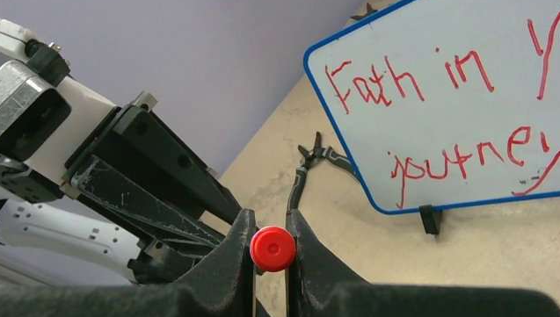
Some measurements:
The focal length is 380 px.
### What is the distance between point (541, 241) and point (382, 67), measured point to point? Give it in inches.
8.3 inches.

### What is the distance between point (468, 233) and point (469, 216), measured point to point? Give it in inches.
0.8 inches.

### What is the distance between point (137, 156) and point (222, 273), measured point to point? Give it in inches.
6.5 inches.

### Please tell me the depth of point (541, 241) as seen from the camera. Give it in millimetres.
337 millimetres.

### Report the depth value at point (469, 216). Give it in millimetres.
396 millimetres.

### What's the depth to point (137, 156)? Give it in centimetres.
23.1 centimetres.

